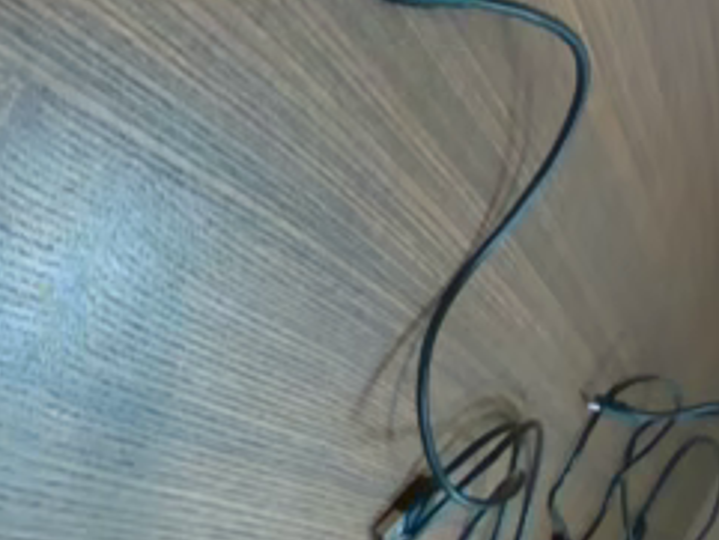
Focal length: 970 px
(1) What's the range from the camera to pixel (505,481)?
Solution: roughly 17.6 inches
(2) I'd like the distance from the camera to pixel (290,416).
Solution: roughly 10.4 inches
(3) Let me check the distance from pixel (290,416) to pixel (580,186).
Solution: roughly 6.4 inches
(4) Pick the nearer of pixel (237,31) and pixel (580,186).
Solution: pixel (237,31)
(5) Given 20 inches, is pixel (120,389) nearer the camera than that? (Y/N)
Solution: Y
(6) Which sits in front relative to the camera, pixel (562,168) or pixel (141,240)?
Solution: pixel (141,240)
